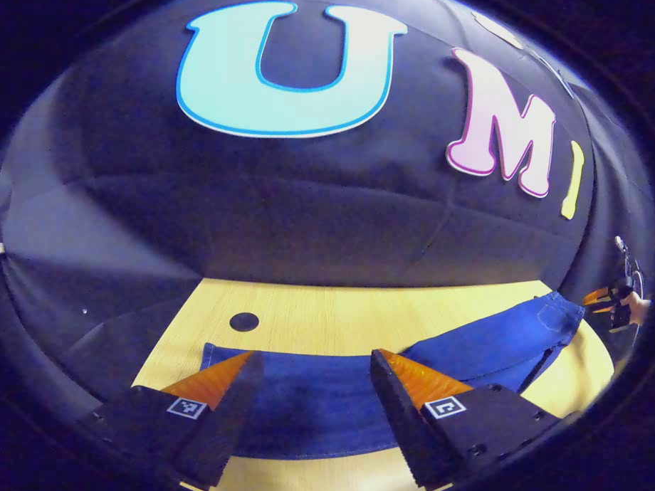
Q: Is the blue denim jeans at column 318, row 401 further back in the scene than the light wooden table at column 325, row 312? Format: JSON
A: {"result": false}
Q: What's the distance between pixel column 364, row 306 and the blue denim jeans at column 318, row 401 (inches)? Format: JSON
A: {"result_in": 7.5}
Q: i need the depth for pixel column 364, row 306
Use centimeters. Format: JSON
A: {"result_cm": 34.4}
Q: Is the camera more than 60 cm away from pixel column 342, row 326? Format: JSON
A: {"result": false}
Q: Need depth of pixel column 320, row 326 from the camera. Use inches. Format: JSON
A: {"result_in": 11.5}
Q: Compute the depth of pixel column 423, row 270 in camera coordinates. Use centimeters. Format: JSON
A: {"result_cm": 38.7}
